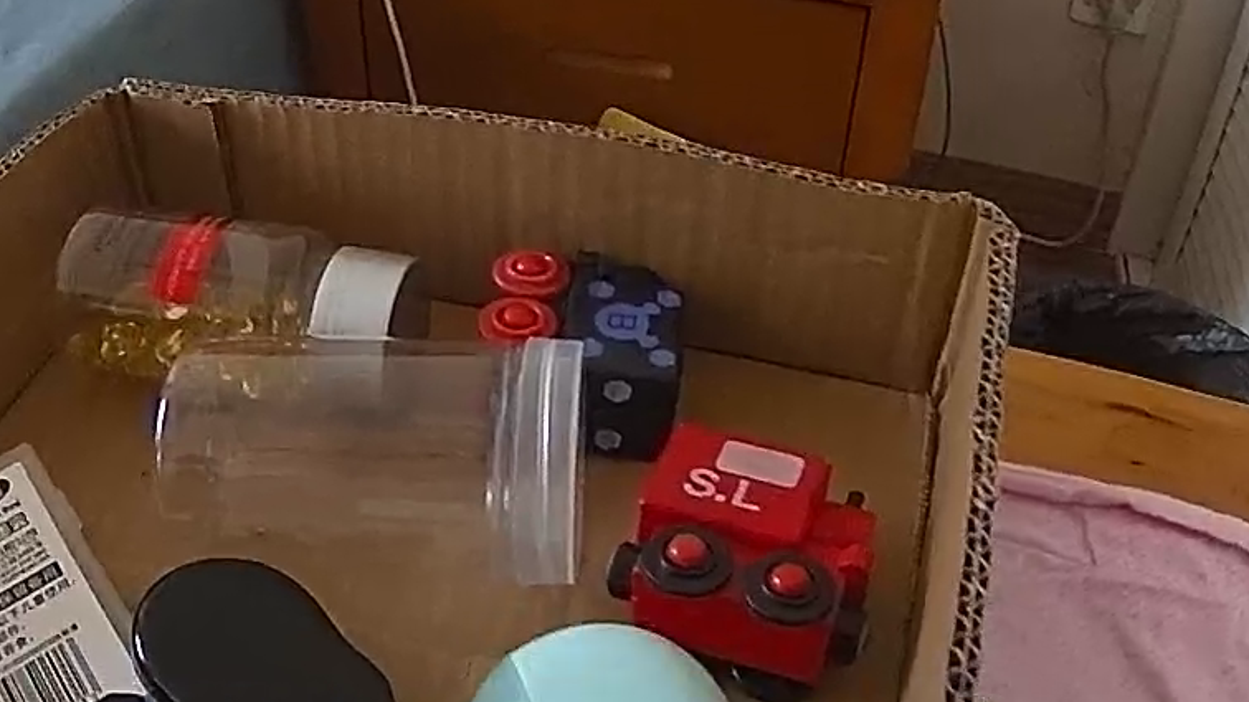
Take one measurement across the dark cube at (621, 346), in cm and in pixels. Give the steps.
True size ≈ 5.0 cm
Opposite edges: (619, 456), (623, 264)
Size in the image = √((623 - 619)² + (456 - 264)²) = 192 px
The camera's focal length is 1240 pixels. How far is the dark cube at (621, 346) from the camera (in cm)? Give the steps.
Distance from the camera = focal length · true size / size in the image = 1240 · 5.0 / 192 = 32.3 cm
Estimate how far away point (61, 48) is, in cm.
68.3
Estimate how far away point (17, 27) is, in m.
0.695
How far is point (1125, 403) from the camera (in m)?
0.341
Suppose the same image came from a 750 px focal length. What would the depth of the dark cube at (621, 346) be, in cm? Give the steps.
Distance from the camera = focal length · true size / size in the image = 750 · 5.0 / 192 = 19.5 cm
